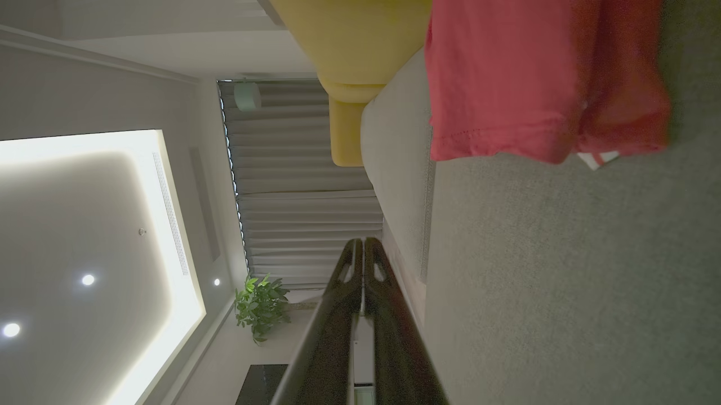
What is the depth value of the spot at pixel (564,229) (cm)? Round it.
Looks like 15 centimeters.
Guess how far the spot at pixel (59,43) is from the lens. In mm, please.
About 1539 millimeters.
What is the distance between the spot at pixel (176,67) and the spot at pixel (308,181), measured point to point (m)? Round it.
Estimated: 1.85 meters.
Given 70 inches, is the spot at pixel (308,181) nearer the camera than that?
Nope.
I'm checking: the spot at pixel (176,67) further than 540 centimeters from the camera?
Nope.
